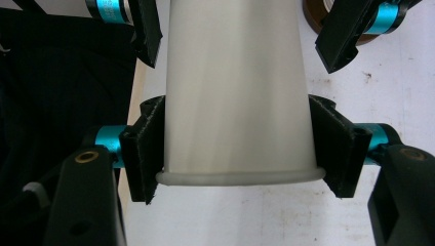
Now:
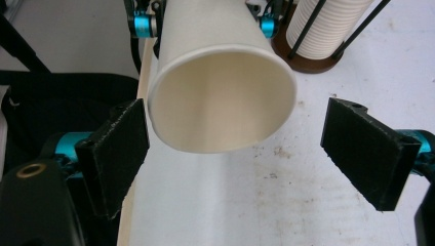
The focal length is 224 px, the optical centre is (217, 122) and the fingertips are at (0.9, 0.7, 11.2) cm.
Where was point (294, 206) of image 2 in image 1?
[303, 197]
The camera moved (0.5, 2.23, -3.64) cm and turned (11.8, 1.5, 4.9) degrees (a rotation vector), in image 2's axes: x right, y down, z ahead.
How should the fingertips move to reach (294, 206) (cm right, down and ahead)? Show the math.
Same point in image 1: (303, 197)
Lens distortion: small
Corrected for the turn = (303, 197) rotated by (-11.8, -1.5, -4.9) degrees = (313, 243)
Parallax in y = 243 - 206 = 37 px
Pixels from centre = 243 - 122 = 121 px
Depth = (focal length * move down - pixels from centre * move ahead) / parallax = (224 * 2.23 - 121 * (-3.64)) / 37 = (499.52 - (-440.44)) / 37 = 939.96 / 37 = 25.4 cm
Right of the camera = (x - centre x) * depth / focal length = (294 - 217) * 25.4 / 224 = 8.7 cm
Down from the camera = (y - centre y) * depth / focal length = (206 - 122) * 25.4 / 224 = 9.5 cm
Offset = (right, down, depth) - fingertips = (8.7, 9.5, 25.4) - (0.9, 0.7, 11.2) = (7.8, 8.8, 14.2) cm
Would closing now pinch that exact spot? no
